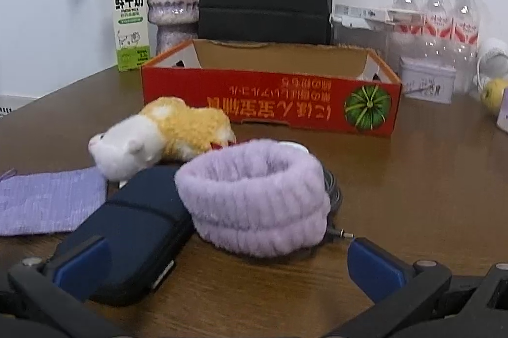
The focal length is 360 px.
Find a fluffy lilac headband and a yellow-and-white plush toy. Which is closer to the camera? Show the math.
Fluffy lilac headband: pixel (254, 196), depth ≈ 20.1 cm
Yellow-and-white plush toy: pixel (161, 135), depth ≈ 33.6 cm
Depths: 20.1 < 33.6
Closer to the camera: fluffy lilac headband
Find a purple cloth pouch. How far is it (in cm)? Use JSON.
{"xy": [33, 203], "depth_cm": 28.8}
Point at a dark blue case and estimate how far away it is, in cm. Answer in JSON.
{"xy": [131, 232], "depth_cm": 22.6}
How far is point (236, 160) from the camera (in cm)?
23.8
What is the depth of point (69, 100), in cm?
56.3
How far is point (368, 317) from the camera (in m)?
0.065
